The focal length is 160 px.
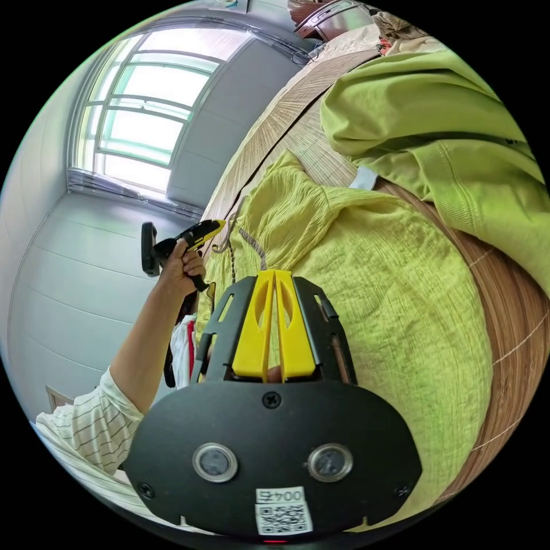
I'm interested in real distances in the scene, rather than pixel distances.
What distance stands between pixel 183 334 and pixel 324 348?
859 mm

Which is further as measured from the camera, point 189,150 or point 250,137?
point 189,150

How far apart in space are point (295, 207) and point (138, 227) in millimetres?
3079

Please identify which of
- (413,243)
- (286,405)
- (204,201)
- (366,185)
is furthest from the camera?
(204,201)

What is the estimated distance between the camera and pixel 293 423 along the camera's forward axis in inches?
1.49

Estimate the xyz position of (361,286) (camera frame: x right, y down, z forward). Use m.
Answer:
(0.087, 0.006, 0.150)

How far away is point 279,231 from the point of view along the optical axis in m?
0.269

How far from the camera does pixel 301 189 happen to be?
9.13 inches

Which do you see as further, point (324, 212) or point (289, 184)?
point (289, 184)

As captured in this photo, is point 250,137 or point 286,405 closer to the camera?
point 286,405

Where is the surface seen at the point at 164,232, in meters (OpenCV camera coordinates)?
(-1.980, -0.845, 2.343)

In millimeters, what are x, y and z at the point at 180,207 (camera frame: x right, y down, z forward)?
(-1728, -1309, 2417)

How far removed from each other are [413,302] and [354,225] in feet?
0.352

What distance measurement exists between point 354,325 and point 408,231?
0.346ft

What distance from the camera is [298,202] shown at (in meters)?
0.244

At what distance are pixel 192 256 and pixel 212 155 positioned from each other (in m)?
2.457

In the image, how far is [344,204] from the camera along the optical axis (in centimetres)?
16.6

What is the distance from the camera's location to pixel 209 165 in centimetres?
194.6

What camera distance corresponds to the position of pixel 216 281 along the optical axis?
1.830ft

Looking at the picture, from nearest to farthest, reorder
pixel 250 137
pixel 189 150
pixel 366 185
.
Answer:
pixel 366 185, pixel 250 137, pixel 189 150

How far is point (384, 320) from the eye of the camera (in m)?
0.124

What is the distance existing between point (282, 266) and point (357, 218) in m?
0.131

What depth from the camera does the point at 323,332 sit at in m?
0.074
